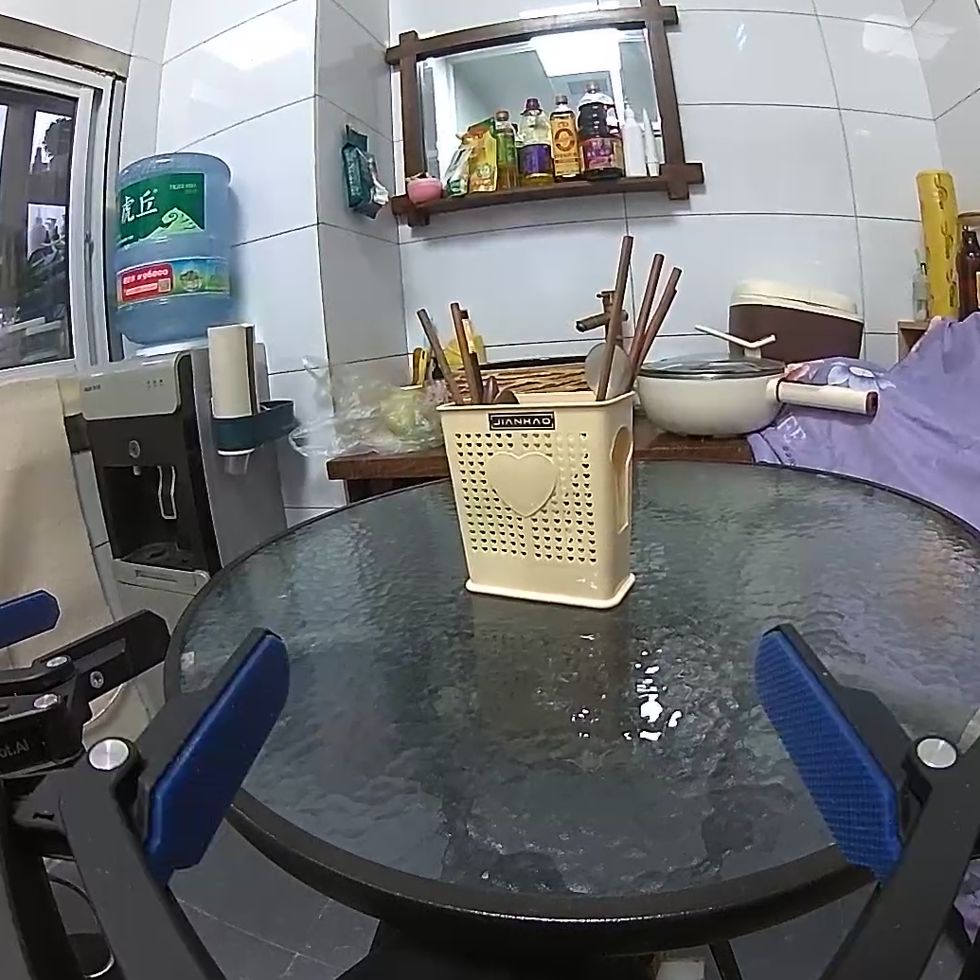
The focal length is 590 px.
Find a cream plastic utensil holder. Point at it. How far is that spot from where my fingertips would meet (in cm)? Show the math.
Where the fingertips would meet: pixel (524, 622), depth: about 12.9 cm
Cream plastic utensil holder: pixel (543, 468), depth: about 41.9 cm
Forward = object depth - fingertip depth = 41.9 - 12.9 = 29.0 cm
Right of the fingertips: about 1.6 cm
Down from the fingertips: about -3.2 cm
Distance = sqrt(forward^2 + right^2 + down^2) = sqrt(29.0^2 + 1.6^2 + (-3.2)^2) = 29.2 cm
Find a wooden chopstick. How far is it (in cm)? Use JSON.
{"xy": [612, 330], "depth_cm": 41.5}
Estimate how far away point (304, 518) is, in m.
1.23
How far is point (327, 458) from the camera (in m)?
1.16
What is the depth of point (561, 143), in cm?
123.3
